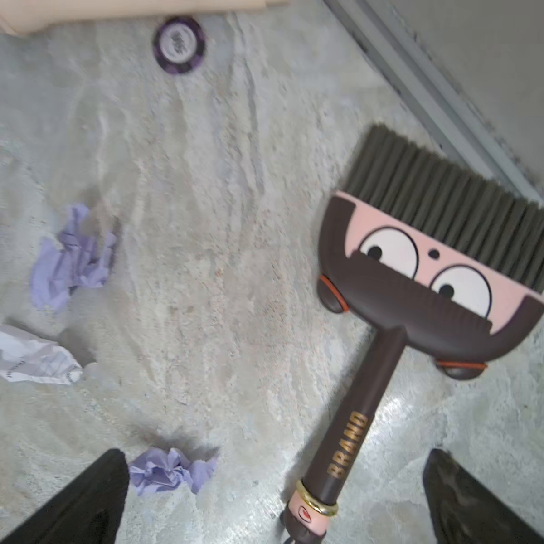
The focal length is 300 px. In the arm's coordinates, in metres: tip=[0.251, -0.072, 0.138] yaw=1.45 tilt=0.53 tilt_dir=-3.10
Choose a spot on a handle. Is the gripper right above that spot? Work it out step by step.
Handle: at (312, 508)
Spot straight below the gripper: (281, 379)
Gap right in the image ≈ 0.020 m
Gap up in the image ≈ -0.071 m
Image right, in the arm's axes = (cos(yaw), sin(yaw)) = (cos(1.45), sin(1.45)) = (0.121, 0.993)
Image up, in the arm's axes = (-sin(yaw), cos(yaw)) = (-0.993, 0.121)
Move = gap right × image right + gap up × image up = 0.020 × (0.121, 0.993) + (-0.071) × (-0.993, 0.121) = (0.073, 0.011) m
Target = tip + move = (0.251, -0.072) + (0.073, 0.011) = (0.324, -0.061) m
Distance to move = √(0.073² + 0.011²) = 0.074 m
Lined up (within 0.02 m)? 0.074 ≥ 0.02, so no
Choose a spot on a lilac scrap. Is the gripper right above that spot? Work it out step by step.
Lilac scrap: at (70, 267)
Spot straight below the gripper: (281, 379)
Gap right in the image ≈ -0.143 m
Gap up in the image ≈ 0.075 m
Image right, in the arm's axes = (cos(yaw), sin(yaw)) = (cos(1.45), sin(1.45)) = (0.121, 0.993)
Image up, in the arm's axes = (-sin(yaw), cos(yaw)) = (-0.993, 0.121)
Move = gap right × image right + gap up × image up = -0.143 × (0.121, 0.993) + 0.075 × (-0.993, 0.121) = (-0.092, -0.133) m
Target = tip + move = (0.251, -0.072) + (-0.092, -0.133) = (0.159, -0.205) m
Distance to move = √((-0.092)² + (-0.133)²) = 0.162 m
Lined up (within 0.02 m)? 0.162 ≥ 0.02, so no
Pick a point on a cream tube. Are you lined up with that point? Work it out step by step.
Cream tube: at (7, 21)
Spot straight below the gripper: (281, 379)
Gap right in the image ≈ -0.185 m
Gap up in the image ≈ 0.235 m
Image right, in the arm's axes = (cos(yaw), sin(yaw)) = (cos(1.45), sin(1.45)) = (0.121, 0.993)
Image up, in the arm's axes = (-sin(yaw), cos(yaw)) = (-0.993, 0.121)
Move = gap right × image right + gap up × image up = -0.185 × (0.121, 0.993) + 0.235 × (-0.993, 0.121) = (-0.256, -0.155) m
Target = tip + move = (0.251, -0.072) + (-0.256, -0.155) = (-0.005, -0.227) m
Distance to move = √((-0.256)² + (-0.155)²) = 0.299 m
Lined up (within 0.02 m)? 0.299 ≥ 0.02, so no
